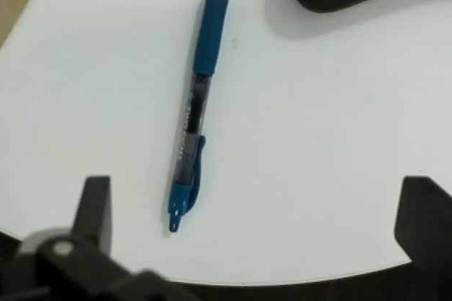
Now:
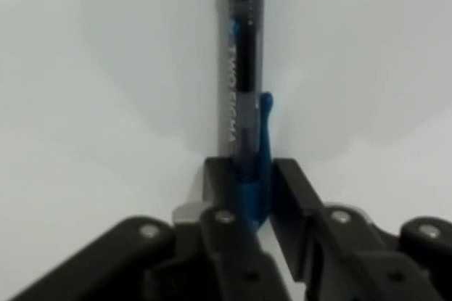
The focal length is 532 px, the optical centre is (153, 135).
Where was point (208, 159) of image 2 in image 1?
moved
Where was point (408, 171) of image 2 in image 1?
[293, 190]
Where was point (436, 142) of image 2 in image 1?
[311, 175]
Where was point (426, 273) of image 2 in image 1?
on the gripper
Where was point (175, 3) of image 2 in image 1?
[177, 75]
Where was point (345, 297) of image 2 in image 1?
on the gripper
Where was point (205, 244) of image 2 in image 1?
on the gripper
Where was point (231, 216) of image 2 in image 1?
on the gripper
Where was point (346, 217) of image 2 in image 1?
on the gripper
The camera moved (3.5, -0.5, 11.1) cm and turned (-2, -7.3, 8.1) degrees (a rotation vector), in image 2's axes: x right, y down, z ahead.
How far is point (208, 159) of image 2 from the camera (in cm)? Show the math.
Same point in image 1: it moved, so can't triangulate
Depth ≈ 16.6 cm
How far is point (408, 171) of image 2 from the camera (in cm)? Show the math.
Same point in image 1: (293, 190)
Lens distortion: small
Without the rotation = (293, 190) rotated by (2, 7.3, -8.1) degrees = (373, 147)
Parallax in x = 373 − 408 = -35 px
Pixels from centre = 373 − 153 = 220 px
Depth = (focal length × move right − pixels from centre × move ahead) ÷ parallax = (532 × 3.5 − 220 × 11.1) ÷ (-35) = (1862 − 2442) ÷ (-35) = -580 ÷ (-35) = 16.6 cm
